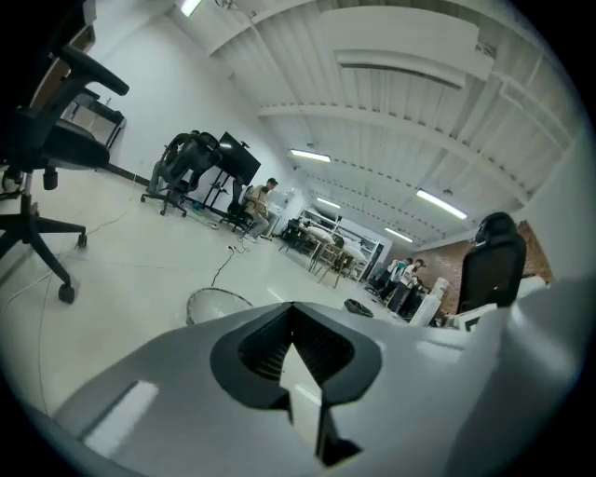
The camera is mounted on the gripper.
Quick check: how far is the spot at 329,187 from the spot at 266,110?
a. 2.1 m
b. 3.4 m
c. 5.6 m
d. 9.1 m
b. 3.4 m
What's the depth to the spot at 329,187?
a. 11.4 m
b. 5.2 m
b. 5.2 m
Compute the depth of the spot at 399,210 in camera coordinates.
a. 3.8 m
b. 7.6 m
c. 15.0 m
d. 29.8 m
a. 3.8 m
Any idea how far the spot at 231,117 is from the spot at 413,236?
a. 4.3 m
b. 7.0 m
b. 7.0 m
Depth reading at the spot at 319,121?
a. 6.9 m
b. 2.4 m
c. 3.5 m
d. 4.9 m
b. 2.4 m
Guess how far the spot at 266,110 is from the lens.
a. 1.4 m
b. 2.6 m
b. 2.6 m
